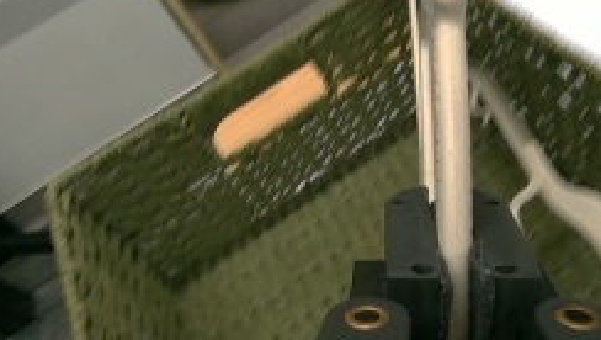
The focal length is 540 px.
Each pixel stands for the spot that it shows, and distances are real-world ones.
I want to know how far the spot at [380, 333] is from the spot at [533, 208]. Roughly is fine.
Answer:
Approximately 28 centimeters.
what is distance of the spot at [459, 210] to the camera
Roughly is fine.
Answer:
Estimated at 8 centimeters.
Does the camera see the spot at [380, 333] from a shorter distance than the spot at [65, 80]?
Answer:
Yep.
